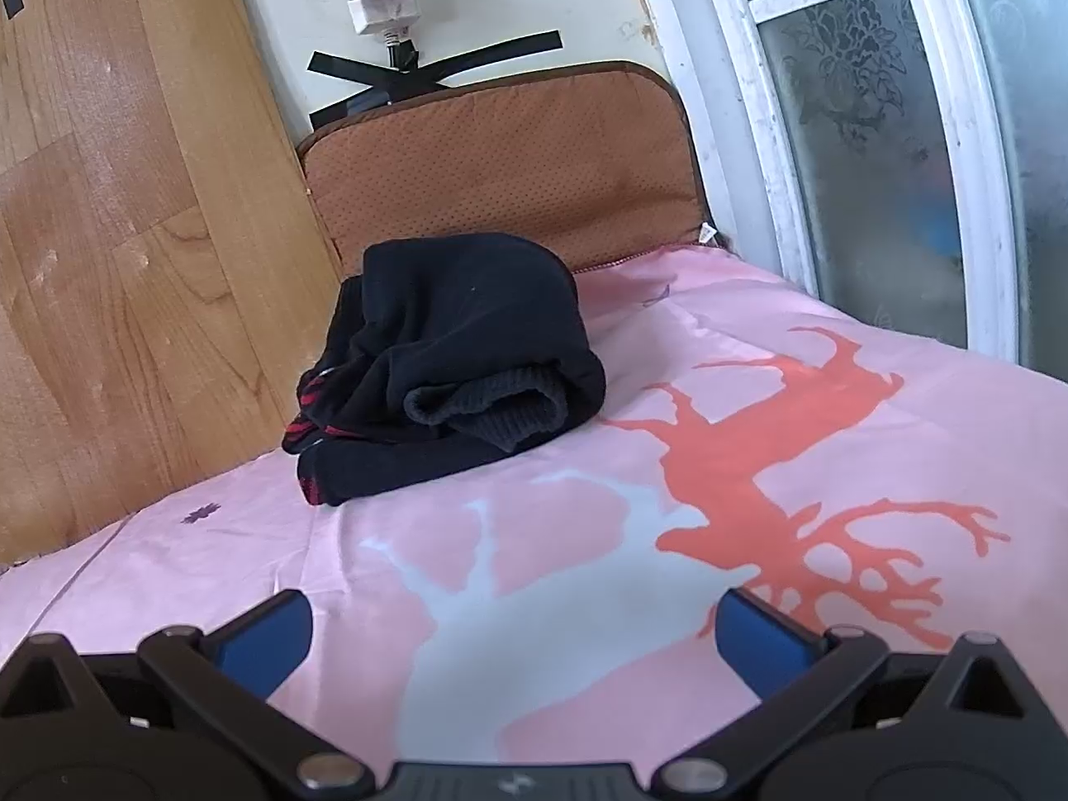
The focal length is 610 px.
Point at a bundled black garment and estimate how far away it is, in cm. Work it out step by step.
Position in the image: (451, 363)
Edges: (297, 394), (579, 311)
Apparent size = √((579 - 297)² + (394 - 311)²) = 294 px
Real size ≈ 15.9 cm
Distance from the camera = focal length × real size / apparent size = 610 × 15.9 / 294 = 33.0 cm
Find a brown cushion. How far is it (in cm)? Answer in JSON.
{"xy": [500, 158], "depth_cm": 45.6}
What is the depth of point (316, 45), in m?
0.404
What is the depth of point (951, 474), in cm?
17.0
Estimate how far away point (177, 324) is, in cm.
43.8
